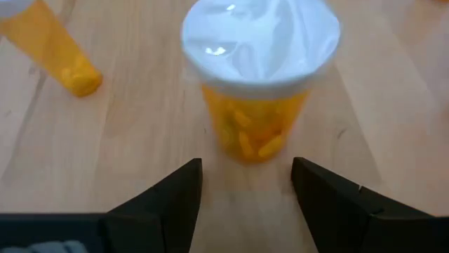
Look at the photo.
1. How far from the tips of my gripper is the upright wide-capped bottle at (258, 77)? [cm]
about 5.8 centimetres
